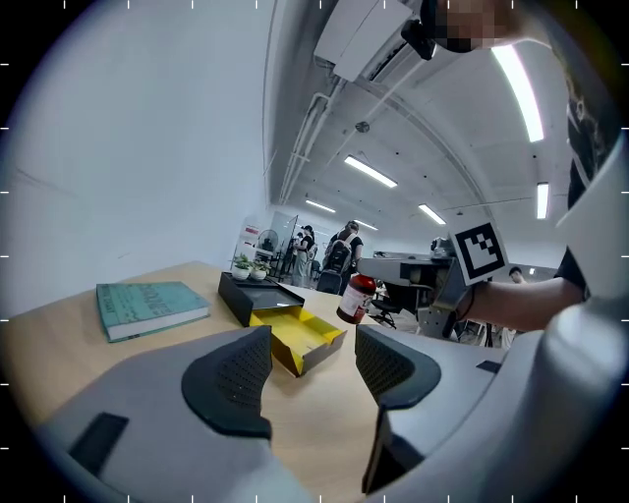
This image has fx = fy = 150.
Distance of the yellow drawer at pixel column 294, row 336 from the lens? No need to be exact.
Estimated at 0.4 metres.
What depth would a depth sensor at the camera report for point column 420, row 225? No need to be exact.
Approximately 4.9 metres.
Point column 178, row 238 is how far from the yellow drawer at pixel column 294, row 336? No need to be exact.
Just about 0.8 metres.
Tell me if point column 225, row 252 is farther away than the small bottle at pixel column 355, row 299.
yep
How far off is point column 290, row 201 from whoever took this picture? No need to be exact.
Around 5.7 metres.
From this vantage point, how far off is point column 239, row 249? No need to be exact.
Roughly 2.1 metres.
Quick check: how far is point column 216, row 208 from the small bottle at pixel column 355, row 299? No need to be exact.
~1.2 metres
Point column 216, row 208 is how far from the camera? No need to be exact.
About 1.0 metres.
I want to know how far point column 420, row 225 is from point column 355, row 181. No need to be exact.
Roughly 3.1 metres.
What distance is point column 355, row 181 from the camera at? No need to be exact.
4.5 metres or so.
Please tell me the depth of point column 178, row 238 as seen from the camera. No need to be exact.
0.6 metres from the camera.
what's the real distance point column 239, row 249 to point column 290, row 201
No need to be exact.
It comes to 4.0 metres.
